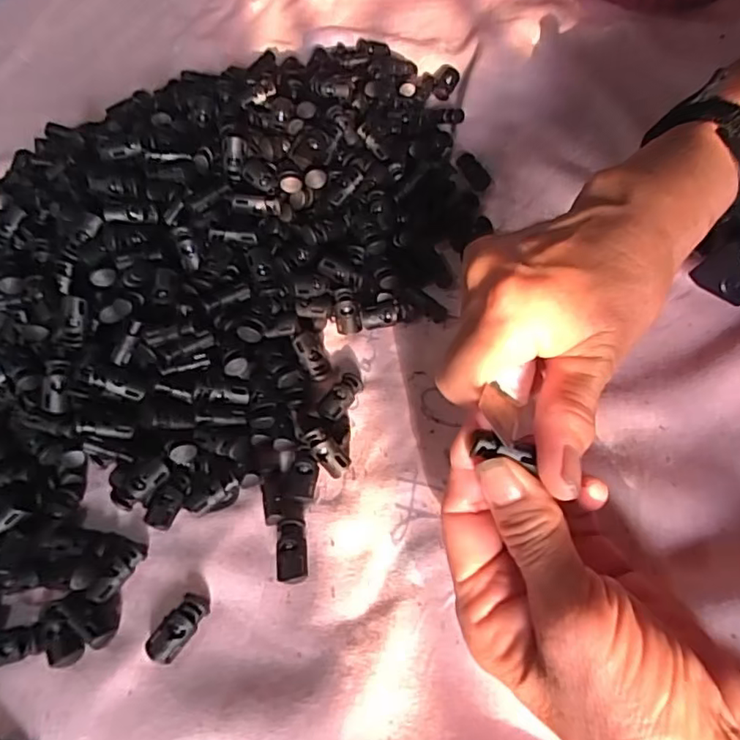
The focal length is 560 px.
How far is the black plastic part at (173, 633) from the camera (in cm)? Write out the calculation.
Edges: (204, 595), (151, 661)
Real span ≈ 3.7 cm
Apparent span = √((204 − 151)² + (661 − 595)²) = 85 px
Distance = focal length × real span ÷ apparent span = 560 × 3.7 ÷ 85 = 24.4 cm
